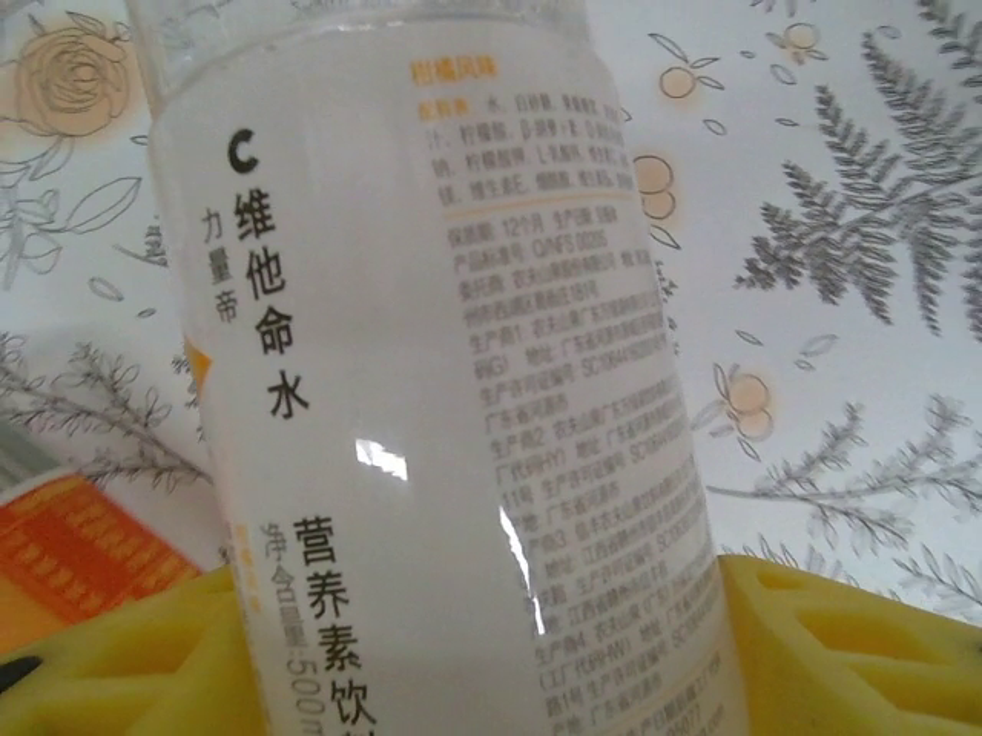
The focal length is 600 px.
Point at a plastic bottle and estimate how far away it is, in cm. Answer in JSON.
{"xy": [421, 299], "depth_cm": 6.0}
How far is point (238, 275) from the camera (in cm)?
6.2
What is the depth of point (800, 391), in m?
0.149
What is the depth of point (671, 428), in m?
0.075
